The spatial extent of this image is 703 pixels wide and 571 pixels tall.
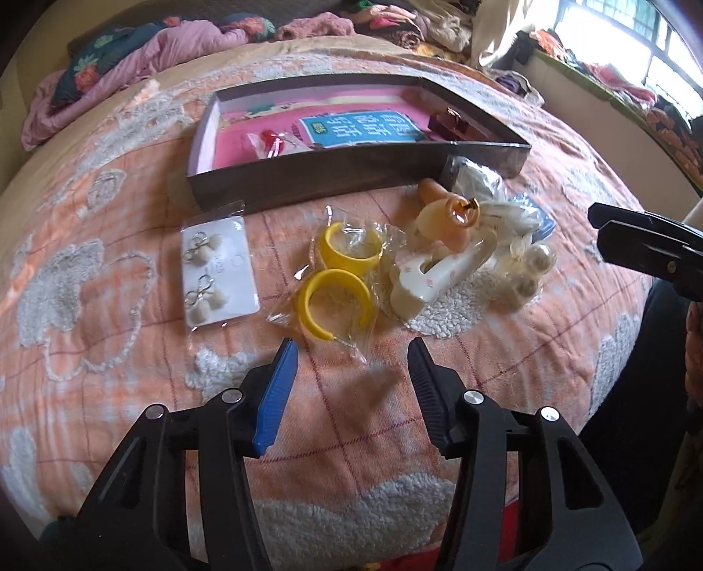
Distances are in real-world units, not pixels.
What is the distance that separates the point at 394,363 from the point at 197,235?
12.9cm

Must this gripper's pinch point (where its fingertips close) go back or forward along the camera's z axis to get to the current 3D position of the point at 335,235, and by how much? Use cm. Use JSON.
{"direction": "forward", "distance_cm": 2.1}

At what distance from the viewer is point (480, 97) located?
0.411 metres

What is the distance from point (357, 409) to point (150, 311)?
0.126m

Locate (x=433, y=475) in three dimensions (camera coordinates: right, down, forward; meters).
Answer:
(0.040, 0.093, 0.100)

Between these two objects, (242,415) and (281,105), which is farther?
(281,105)

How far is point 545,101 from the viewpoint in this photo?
1099mm

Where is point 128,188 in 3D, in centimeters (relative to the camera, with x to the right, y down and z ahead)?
(-22.2, -9.1, 19.0)

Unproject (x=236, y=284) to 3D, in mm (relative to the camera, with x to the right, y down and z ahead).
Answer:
(-59, 2, 130)

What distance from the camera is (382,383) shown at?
0.396 feet

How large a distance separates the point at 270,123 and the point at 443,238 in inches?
9.08

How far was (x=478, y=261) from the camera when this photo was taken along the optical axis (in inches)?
5.56

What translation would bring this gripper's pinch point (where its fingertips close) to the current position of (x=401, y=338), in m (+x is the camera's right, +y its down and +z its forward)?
(0.026, -0.005, 0.003)

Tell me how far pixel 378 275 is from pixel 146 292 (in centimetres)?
14.0

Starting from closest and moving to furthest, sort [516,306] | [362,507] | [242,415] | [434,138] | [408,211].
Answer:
[242,415] < [362,507] < [516,306] < [408,211] < [434,138]

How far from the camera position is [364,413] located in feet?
0.369

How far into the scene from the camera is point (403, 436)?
10.8cm

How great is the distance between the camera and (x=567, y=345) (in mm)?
135

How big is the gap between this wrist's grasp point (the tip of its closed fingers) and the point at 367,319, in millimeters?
18

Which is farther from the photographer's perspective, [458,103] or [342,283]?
[458,103]

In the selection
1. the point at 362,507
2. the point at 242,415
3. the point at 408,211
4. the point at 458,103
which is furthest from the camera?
the point at 458,103

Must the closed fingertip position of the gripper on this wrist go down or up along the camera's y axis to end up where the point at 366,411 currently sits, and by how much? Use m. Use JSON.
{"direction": "down", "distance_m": 0.025}

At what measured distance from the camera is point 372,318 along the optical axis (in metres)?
0.136

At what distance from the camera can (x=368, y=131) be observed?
0.785ft

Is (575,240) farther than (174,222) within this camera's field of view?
Yes

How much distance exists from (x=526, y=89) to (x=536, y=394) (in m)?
1.733

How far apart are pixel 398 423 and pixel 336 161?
15.2 cm
